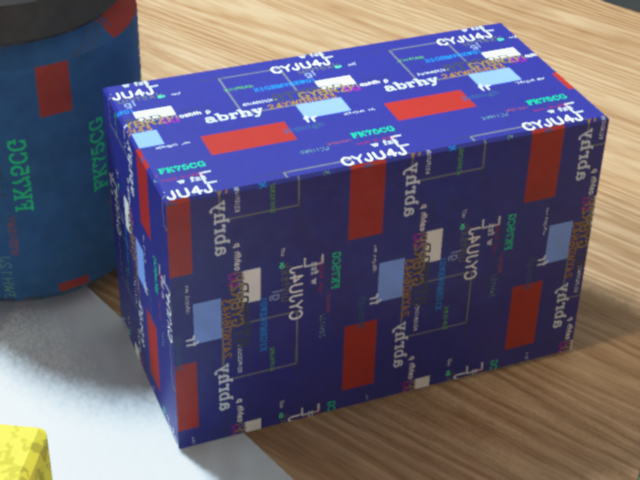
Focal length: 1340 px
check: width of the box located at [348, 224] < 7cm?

No

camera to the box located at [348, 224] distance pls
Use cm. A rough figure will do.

34

